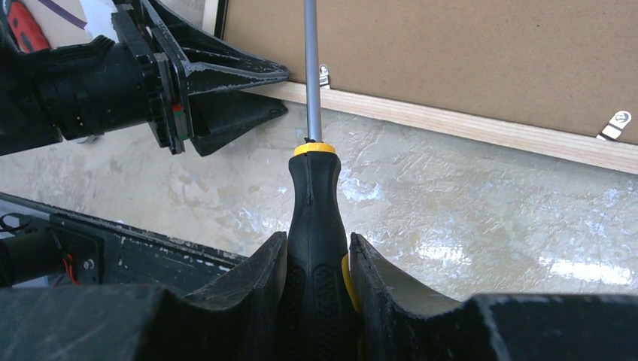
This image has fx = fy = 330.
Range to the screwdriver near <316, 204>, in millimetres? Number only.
117
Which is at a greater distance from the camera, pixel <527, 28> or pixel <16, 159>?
pixel <16, 159>
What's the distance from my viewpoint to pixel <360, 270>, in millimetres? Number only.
104
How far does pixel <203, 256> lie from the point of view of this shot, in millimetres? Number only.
351
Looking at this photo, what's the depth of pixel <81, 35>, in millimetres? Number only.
393
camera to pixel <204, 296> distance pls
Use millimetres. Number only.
74
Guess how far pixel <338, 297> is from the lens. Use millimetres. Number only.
103
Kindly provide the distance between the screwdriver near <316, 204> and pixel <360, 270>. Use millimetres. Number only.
28
